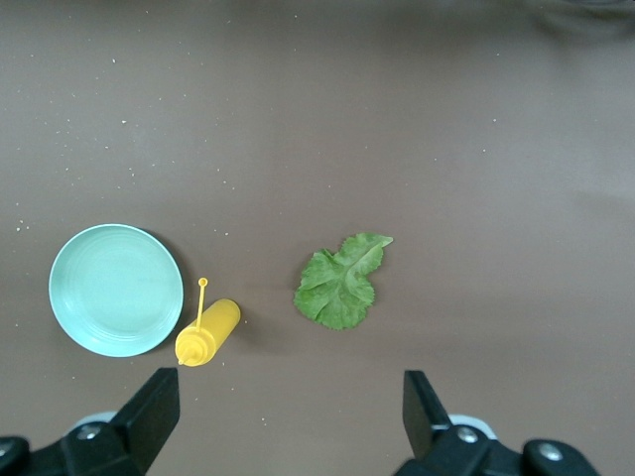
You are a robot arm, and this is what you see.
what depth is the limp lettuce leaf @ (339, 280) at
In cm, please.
Around 57.1 centimeters.
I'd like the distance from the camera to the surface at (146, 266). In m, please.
I'd estimate 0.574 meters.
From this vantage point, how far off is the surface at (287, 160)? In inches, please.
Roughly 22.3 inches from the viewpoint.
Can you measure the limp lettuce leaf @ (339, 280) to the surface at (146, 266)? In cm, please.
Roughly 29.1 centimeters.
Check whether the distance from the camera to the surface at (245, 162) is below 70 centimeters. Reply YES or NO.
YES
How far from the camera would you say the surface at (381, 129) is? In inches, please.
It's 22.1 inches away.
